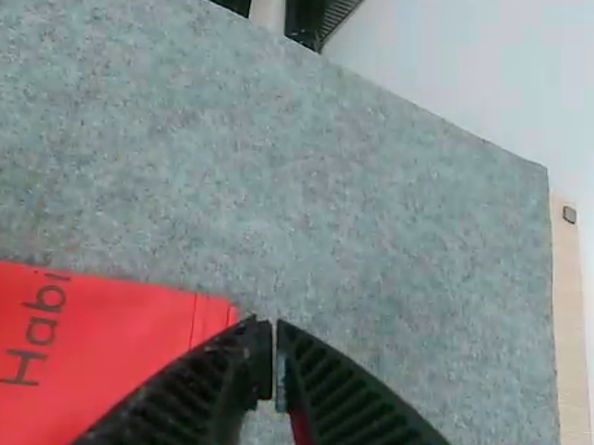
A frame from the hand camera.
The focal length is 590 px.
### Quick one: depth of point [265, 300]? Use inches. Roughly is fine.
14 in.

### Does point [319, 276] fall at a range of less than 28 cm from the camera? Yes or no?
No.

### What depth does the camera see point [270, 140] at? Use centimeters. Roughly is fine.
38 cm.

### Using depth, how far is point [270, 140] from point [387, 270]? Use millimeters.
115 mm.

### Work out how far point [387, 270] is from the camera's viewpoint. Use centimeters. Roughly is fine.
39 cm.

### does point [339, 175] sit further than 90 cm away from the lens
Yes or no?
No.

